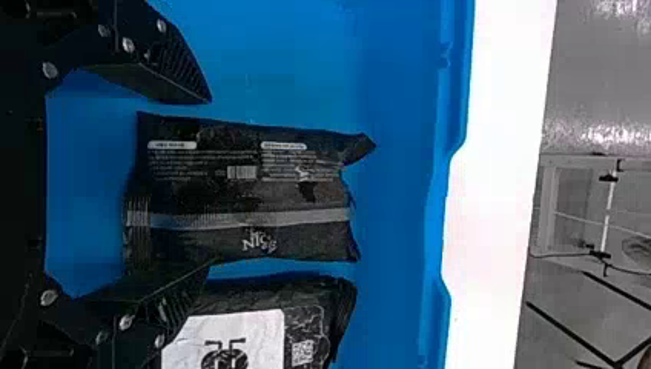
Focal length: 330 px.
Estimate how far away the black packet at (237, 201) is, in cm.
18.8
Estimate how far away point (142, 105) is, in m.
0.17
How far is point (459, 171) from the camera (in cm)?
28.9
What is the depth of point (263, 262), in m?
0.21
